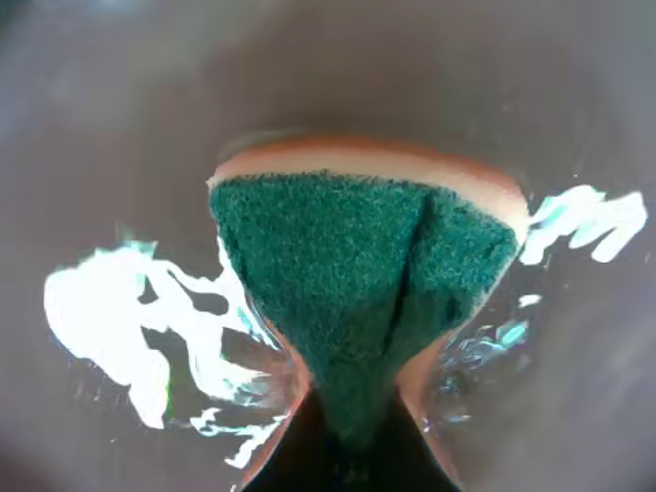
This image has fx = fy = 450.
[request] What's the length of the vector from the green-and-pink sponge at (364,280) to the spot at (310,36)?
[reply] Roughly 4.7 centimetres.
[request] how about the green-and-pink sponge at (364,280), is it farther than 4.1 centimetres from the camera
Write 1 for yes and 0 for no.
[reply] 1
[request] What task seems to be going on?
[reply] It looks like a wet surface is being wiped or scrubbed.
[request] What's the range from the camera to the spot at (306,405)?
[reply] Roughly 7.9 centimetres.
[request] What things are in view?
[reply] A sponge, dark gripper fingers and a wet, shiny surface.
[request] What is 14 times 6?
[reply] 84
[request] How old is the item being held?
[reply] I can't tell its age from the photo.
